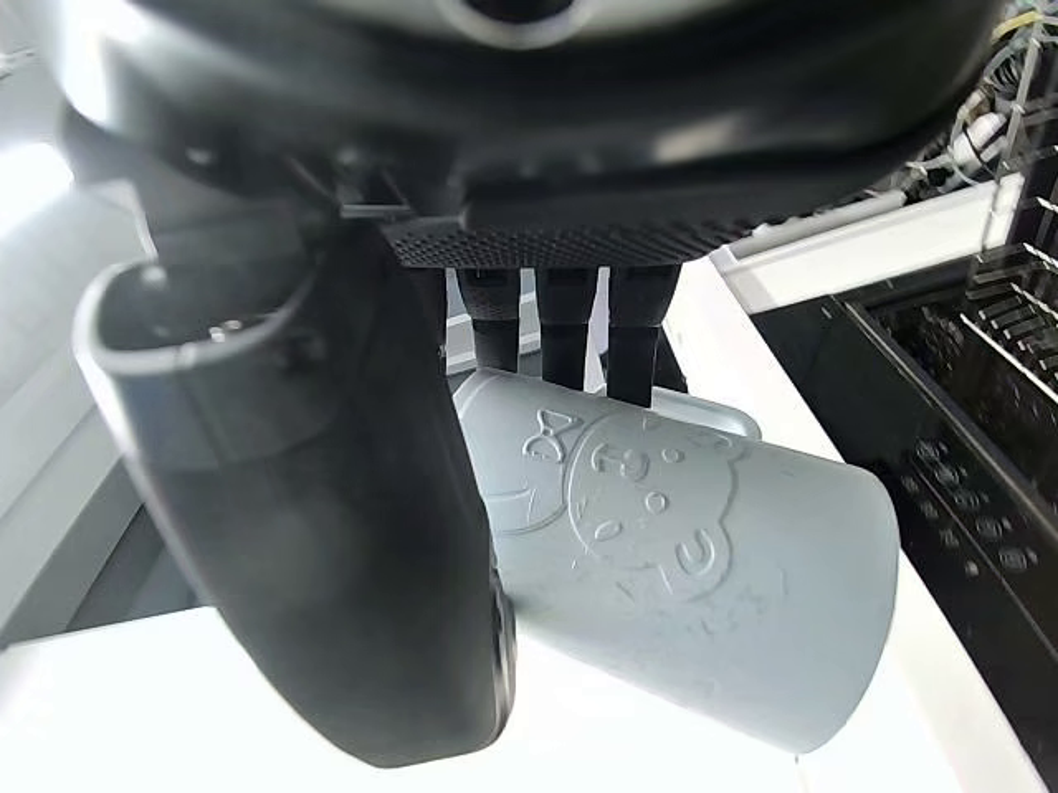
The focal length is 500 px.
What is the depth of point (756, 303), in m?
0.583
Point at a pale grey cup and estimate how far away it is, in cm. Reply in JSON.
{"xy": [695, 572], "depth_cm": 9.3}
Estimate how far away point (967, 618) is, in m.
0.326
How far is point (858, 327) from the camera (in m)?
0.519
